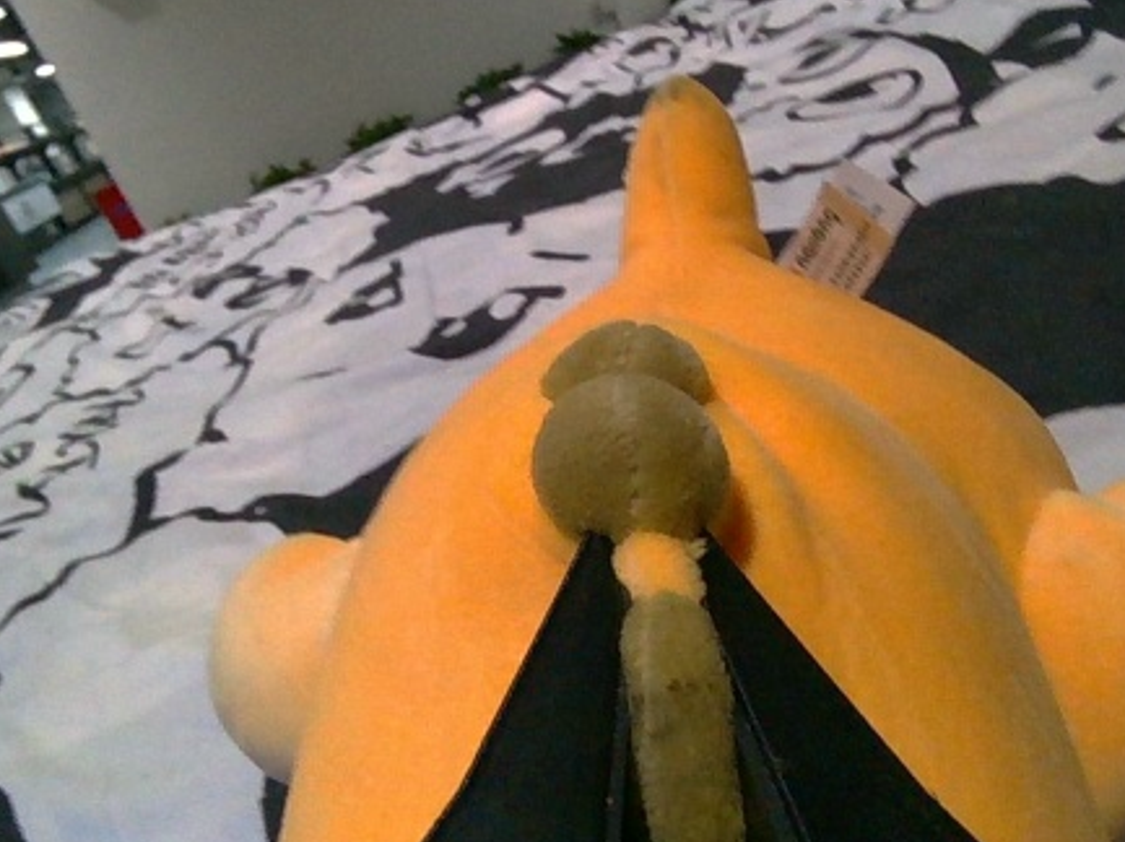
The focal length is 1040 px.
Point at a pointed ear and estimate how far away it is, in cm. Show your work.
Location: (687, 178)
Edges: (630, 168), (745, 165)
Size in the image = sqrt((745 - 630)^2 + (168 - 165)^2) = 115 px
True size: about 2.6 cm
Depth = focal length * true size / size in the image = 1040 * 2.6 / 115 = 23.5 cm
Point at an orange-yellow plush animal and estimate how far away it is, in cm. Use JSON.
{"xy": [1071, 658], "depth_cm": 13.7}
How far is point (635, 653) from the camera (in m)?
0.08
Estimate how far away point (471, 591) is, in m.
0.11
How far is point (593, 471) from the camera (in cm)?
9.6
